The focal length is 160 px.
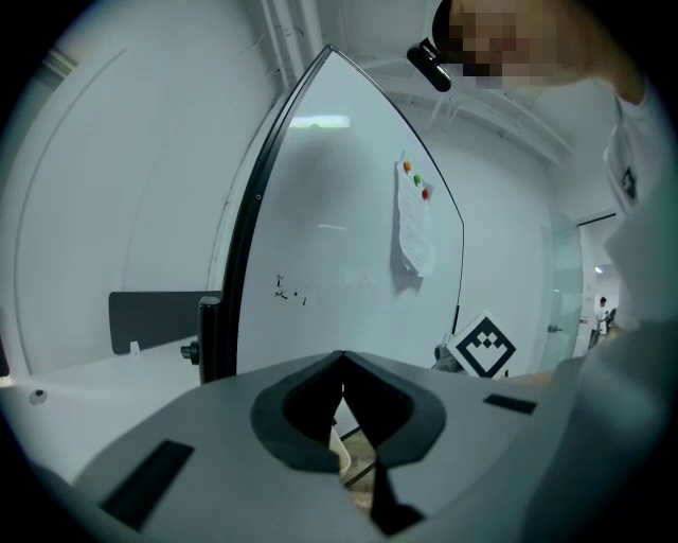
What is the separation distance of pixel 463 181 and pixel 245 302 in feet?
6.445

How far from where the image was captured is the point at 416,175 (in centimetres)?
39.3

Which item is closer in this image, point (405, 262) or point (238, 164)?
point (405, 262)

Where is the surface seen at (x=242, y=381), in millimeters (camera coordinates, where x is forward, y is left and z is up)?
(60, 46, -52)

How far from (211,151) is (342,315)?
1.176 meters

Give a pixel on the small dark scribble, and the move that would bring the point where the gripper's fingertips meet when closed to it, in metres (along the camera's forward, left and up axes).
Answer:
(288,293), offset (0.074, 0.069, 0.028)

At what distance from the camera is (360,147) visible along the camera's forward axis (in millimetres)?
248

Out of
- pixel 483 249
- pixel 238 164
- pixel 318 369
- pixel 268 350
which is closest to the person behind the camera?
pixel 318 369

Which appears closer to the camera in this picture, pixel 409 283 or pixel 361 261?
pixel 361 261

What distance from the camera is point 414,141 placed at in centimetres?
40.7

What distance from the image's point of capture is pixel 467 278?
1157 mm

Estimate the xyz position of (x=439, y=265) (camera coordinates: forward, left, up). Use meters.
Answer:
(0.552, -0.377, 0.023)

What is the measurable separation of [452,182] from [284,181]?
69.49 inches

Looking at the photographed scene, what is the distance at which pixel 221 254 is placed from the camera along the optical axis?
2.838 ft

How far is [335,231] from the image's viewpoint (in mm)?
224

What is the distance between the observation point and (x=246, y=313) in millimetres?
153

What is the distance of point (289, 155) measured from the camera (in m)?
0.169

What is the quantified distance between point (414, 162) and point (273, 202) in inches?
17.65
